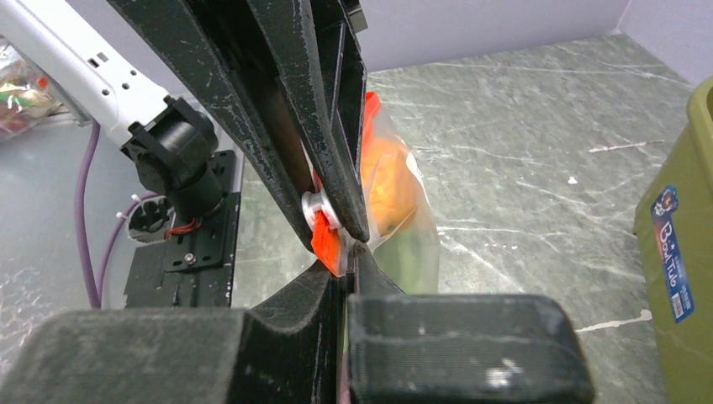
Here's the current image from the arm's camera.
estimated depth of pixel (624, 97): 55.9 cm.
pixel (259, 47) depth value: 11.0 cm.
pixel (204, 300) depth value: 40.2 cm.
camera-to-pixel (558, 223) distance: 42.6 cm.
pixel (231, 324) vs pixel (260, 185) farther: Pixel (260, 185).
